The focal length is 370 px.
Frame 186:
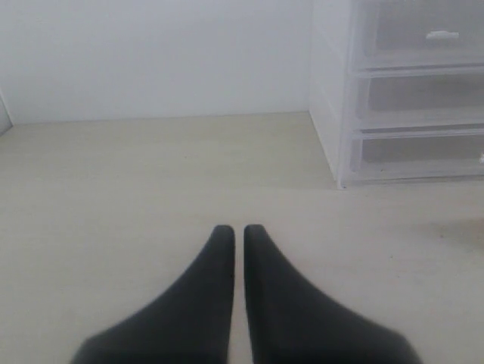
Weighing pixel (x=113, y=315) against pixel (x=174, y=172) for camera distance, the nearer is pixel (x=113, y=315).
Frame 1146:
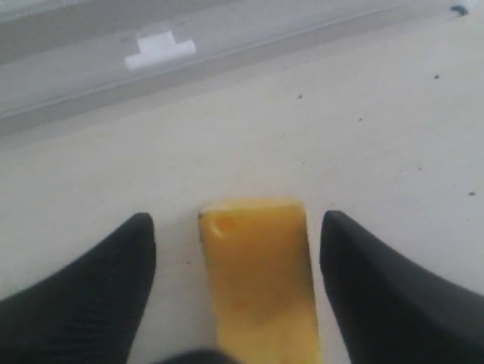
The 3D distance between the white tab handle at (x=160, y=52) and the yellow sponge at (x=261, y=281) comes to 10.5 centimetres.
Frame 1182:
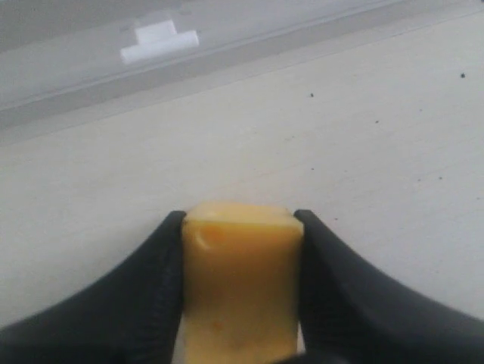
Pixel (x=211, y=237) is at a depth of 10.0 centimetres.
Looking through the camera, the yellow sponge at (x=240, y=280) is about 10.1 centimetres away.
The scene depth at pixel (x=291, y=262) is 10.2 centimetres.
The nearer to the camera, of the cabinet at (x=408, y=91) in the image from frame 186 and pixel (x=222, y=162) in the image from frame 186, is the cabinet at (x=408, y=91) in the image from frame 186.
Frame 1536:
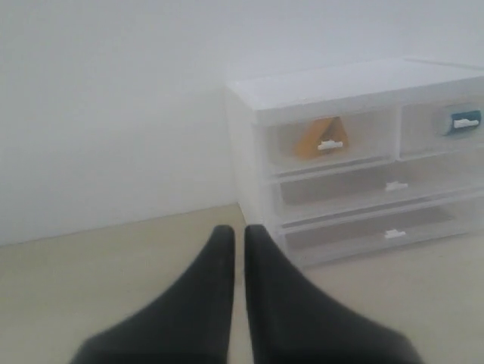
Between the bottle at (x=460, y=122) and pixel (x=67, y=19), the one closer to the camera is the bottle at (x=460, y=122).
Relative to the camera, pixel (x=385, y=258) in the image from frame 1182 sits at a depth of 14.0 centimetres.
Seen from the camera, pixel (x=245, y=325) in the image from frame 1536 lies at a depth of 43.9 centimetres.
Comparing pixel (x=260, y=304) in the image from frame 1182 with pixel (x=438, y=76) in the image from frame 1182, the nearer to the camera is pixel (x=260, y=304) in the image from frame 1182.
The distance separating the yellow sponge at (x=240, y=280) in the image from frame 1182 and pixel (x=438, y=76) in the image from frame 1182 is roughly 13.6 centimetres.
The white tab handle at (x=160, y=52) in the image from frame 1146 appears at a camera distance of 16.1 centimetres.
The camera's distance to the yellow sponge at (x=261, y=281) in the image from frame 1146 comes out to 11.2 centimetres.
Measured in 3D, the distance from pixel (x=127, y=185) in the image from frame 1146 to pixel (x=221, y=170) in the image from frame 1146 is 4.4 centimetres.
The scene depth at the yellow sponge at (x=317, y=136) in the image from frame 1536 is 46.2 centimetres.
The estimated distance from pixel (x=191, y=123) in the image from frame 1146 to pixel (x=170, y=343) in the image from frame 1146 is 9.8 centimetres.
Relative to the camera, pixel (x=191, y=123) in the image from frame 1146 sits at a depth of 18.5 centimetres.
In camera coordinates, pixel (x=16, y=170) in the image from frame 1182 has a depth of 16.7 centimetres.
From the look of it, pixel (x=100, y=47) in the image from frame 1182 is 16.0 centimetres from the camera.
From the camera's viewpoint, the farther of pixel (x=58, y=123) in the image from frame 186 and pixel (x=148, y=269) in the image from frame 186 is pixel (x=58, y=123) in the image from frame 186.
